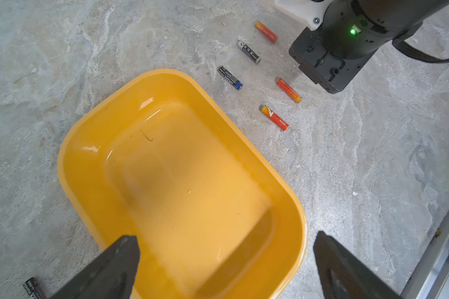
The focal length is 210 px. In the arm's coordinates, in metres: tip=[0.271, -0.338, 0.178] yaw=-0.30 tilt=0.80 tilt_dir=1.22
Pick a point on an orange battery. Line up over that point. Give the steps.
Orange battery: at (259, 26)
Where the gripper would land: (222, 214)
Error right in the picture ≈ 0.055 m
Error up in the picture ≈ 0.254 m
Picture right, in the arm's axes = (cos(yaw), sin(yaw)) = (cos(-0.30), sin(-0.30)) = (0.955, -0.296)
Picture up, in the arm's axes = (-sin(yaw), cos(yaw)) = (0.296, 0.955)
Move = error right × picture right + error up × picture up = 0.055 × (0.955, -0.296) + 0.254 × (0.296, 0.955) = (0.128, 0.226) m
Target = tip + move = (0.271, -0.338) + (0.128, 0.226) = (0.399, -0.112) m
Length of the move = √(0.128² + 0.226²) = 0.260 m
Lined up already (within 0.02 m)? 0.260 ≥ 0.02, so no
